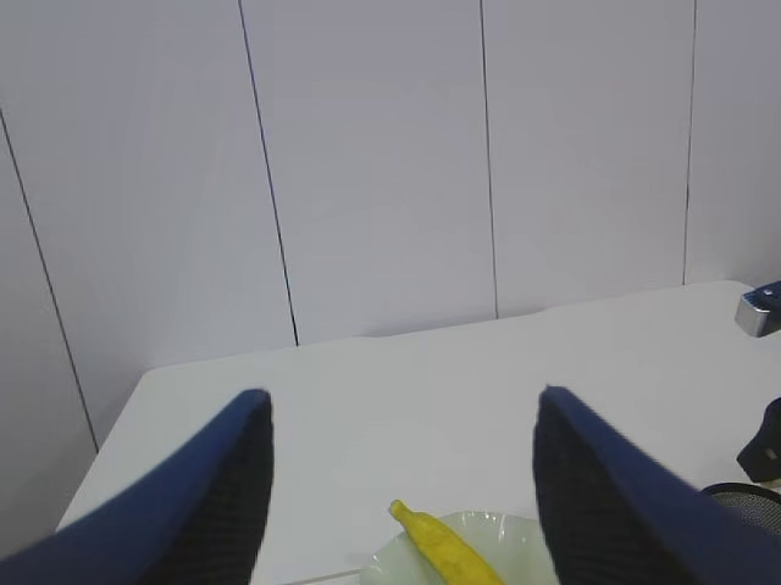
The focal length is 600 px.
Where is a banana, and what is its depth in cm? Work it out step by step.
Pixel: (459, 566)
Edges: (429, 561), (456, 534)
Span in pixels = sqrt((456 - 429)**2 + (561 - 534)**2) = 38 px
Real span ~ 3.3 cm
Distance from the camera = focal length * real span / span in pixels = 600 * 3.3 / 38 = 52.1 cm
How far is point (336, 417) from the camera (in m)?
0.872
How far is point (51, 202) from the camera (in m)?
1.006
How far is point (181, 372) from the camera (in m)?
1.077
